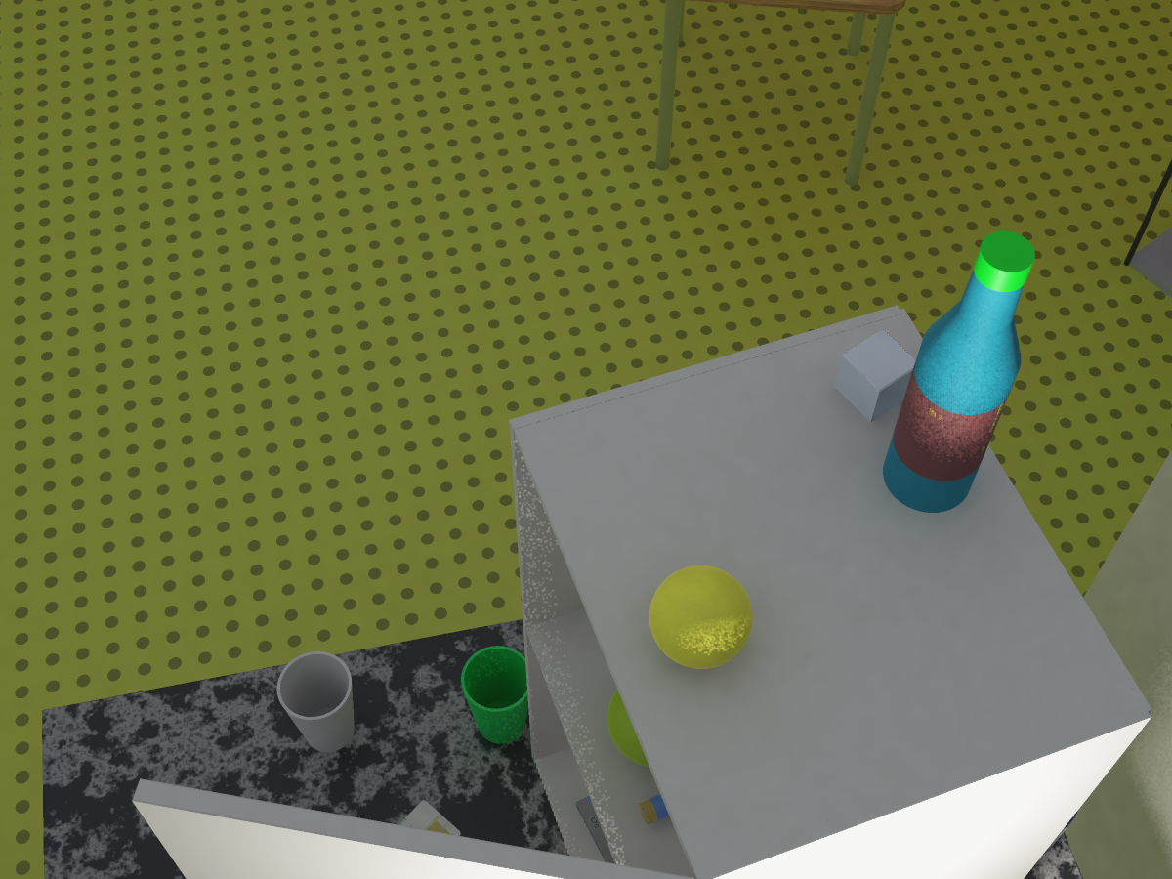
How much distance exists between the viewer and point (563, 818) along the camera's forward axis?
151.1 centimetres

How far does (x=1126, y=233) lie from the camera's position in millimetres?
2922

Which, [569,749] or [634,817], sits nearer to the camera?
[634,817]

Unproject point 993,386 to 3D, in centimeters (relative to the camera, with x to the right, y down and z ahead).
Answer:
(24.2, -3.2, 88.8)

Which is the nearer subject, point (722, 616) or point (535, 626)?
point (722, 616)

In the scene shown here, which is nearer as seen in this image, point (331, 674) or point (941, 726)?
point (941, 726)

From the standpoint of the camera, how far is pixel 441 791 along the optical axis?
60.44 inches

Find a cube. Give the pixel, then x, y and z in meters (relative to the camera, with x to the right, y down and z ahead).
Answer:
(875,375), at (0.197, -0.044, 1.020)

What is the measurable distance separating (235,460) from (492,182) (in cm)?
79.0

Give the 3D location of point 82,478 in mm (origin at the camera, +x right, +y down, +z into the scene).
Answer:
(-874, 67, 2598)

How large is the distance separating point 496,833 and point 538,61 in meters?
2.065

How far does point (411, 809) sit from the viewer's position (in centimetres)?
152.5

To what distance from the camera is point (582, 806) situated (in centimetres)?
150.8

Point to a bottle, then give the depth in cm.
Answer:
[960, 383], 88.8 cm

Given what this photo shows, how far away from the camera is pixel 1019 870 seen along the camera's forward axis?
115.5 centimetres

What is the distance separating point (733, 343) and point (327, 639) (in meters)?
0.921

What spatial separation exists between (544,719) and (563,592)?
0.824 ft

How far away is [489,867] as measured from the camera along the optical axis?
2.868 feet

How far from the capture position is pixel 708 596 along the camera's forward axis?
0.897m
